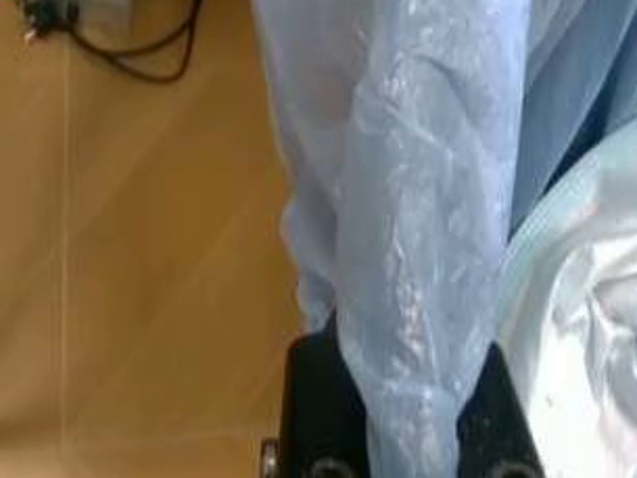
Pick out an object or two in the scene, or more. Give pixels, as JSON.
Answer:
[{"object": "bag", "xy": [406, 443]}]

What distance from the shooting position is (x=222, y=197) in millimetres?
919

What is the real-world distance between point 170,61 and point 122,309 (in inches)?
11.18

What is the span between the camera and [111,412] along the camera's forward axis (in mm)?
803

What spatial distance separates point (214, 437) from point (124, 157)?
12.10 inches

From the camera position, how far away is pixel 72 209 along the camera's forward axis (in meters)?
0.876

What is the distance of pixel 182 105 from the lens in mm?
952

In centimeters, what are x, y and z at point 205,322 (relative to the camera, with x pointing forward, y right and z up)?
(86.0, -14.1, -8.1)

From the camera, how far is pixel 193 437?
810 mm

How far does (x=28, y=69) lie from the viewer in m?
0.927

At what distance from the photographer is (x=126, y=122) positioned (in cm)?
92.9

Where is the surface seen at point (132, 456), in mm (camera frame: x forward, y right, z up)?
(790, -218, -193)

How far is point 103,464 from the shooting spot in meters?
0.781

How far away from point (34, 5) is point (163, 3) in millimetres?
173
